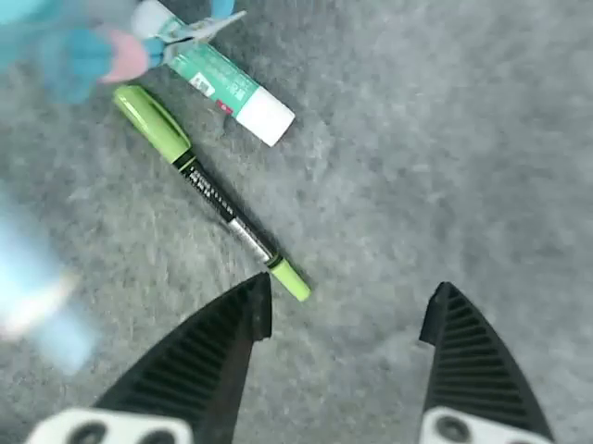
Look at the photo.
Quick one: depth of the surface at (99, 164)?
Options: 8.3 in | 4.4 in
8.3 in
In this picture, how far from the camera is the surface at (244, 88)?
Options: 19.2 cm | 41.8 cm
19.2 cm
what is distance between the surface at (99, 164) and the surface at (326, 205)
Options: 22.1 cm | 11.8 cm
11.8 cm
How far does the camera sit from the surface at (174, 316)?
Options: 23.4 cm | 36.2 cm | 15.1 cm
23.4 cm
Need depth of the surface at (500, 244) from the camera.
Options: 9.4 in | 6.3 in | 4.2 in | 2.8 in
9.4 in
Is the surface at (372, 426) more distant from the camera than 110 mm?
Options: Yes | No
Yes
